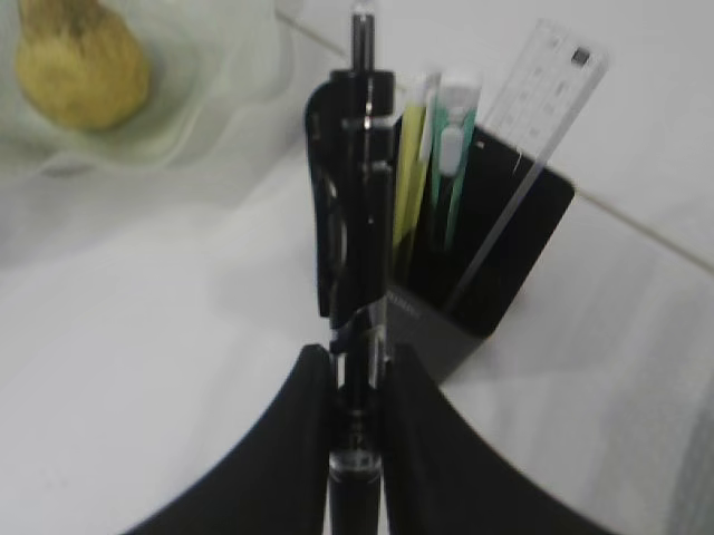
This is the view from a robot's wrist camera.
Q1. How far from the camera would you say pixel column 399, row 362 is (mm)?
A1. Estimated at 106 millimeters.

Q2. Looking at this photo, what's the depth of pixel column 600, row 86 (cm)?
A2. I'd estimate 35.4 centimeters.

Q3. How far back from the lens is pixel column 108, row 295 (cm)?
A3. That's 29.9 centimeters.

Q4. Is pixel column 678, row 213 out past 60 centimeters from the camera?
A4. no

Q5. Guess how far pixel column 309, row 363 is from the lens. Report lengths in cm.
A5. The depth is 10.7 centimeters.

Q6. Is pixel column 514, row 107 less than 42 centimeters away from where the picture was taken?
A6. yes

